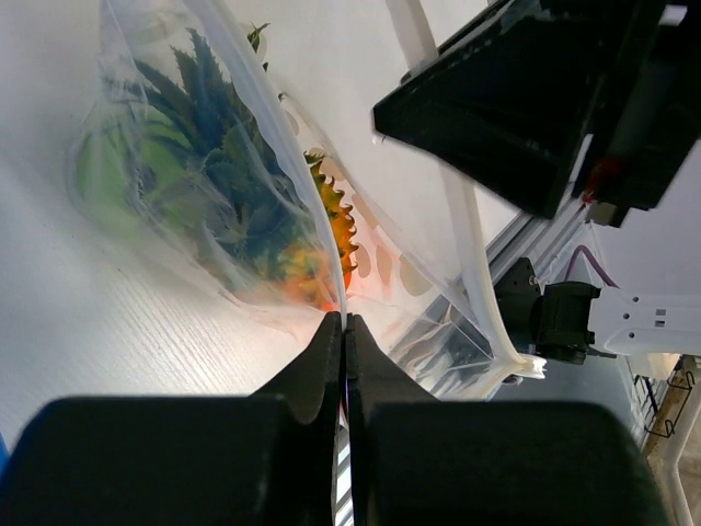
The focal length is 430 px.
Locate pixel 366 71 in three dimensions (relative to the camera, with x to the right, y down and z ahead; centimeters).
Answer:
(1.5, -20.5, 44.7)

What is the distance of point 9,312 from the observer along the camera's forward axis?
0.269 meters

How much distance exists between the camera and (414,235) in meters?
0.484

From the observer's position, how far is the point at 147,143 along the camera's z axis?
1.001 ft

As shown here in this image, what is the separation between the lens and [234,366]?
14.09 inches

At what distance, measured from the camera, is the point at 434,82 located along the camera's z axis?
5.81 inches

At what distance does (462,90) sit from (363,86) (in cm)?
32.7

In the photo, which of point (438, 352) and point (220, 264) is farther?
point (438, 352)

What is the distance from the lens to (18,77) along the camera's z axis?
0.273m

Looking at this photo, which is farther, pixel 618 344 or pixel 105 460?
pixel 618 344

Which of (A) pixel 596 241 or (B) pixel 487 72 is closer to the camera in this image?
(B) pixel 487 72

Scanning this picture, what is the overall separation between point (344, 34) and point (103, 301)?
0.336 metres

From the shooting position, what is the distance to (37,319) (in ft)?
0.911

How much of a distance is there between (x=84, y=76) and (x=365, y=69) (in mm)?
262

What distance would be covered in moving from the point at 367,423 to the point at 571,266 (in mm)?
752

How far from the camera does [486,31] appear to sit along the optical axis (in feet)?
0.423

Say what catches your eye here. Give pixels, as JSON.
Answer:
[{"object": "pale zipper", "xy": [466, 230]}]

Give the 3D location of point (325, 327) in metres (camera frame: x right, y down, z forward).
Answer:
(-0.008, 0.017, 0.124)
